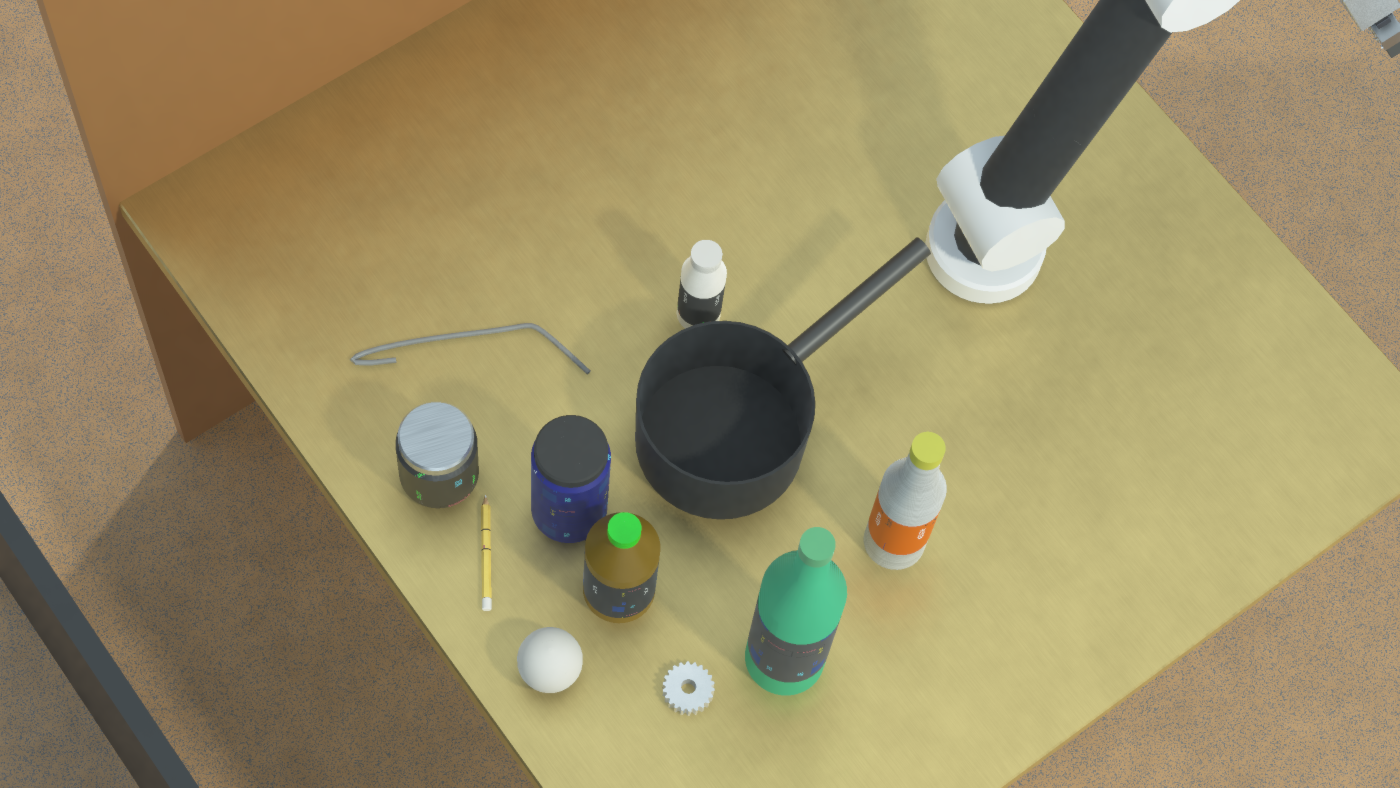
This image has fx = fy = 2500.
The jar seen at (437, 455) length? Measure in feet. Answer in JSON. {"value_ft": 0.3}
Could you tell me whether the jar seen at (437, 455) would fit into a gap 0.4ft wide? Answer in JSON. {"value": true}
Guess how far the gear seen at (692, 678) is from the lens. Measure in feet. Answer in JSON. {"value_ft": 7.7}
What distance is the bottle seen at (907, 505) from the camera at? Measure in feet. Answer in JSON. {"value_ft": 7.5}
